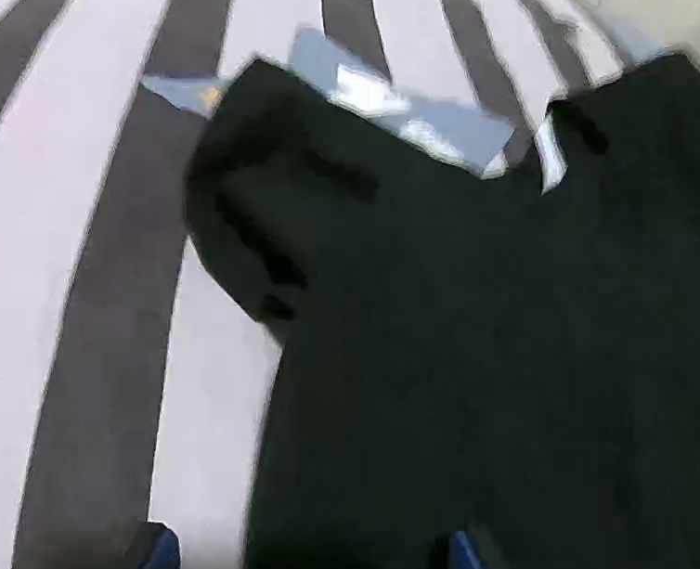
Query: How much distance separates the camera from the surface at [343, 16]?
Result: Approximately 39.3 cm.
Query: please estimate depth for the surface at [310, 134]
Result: Depth: 25.5 cm.
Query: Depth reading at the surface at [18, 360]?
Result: Roughly 17.2 cm.
